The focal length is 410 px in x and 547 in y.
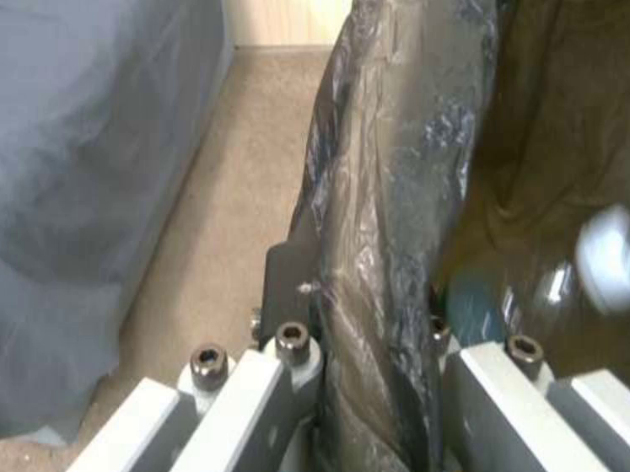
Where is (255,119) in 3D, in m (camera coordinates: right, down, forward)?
(-0.122, -0.180, 0.864)

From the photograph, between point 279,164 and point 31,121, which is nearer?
point 31,121

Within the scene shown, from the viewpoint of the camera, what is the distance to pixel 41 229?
1.261 feet

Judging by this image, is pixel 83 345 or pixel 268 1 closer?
pixel 83 345

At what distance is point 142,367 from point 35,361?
0.692 ft

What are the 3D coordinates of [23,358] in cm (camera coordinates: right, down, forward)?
(-26.9, 8.5, 36.4)

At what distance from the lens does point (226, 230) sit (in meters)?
0.704

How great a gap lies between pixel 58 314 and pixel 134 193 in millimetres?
176

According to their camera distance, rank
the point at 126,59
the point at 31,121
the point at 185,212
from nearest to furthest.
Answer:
the point at 31,121 < the point at 126,59 < the point at 185,212

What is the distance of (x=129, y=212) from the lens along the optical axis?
521mm

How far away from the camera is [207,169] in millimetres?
794

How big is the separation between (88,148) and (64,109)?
1.50 inches

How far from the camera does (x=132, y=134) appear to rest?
1.715ft

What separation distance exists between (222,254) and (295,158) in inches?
8.20

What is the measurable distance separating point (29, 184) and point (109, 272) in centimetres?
12.5

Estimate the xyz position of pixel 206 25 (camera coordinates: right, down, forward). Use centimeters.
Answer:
(-19.1, -27.6, 72.3)

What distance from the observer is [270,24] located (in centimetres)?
96.5

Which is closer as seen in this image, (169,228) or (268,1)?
(169,228)

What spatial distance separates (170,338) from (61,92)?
0.291 meters

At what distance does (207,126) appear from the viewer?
86.3 centimetres

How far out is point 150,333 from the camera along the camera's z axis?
23.80 inches

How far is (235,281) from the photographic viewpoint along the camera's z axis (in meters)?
0.644

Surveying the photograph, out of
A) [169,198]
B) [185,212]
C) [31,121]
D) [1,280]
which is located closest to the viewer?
[1,280]
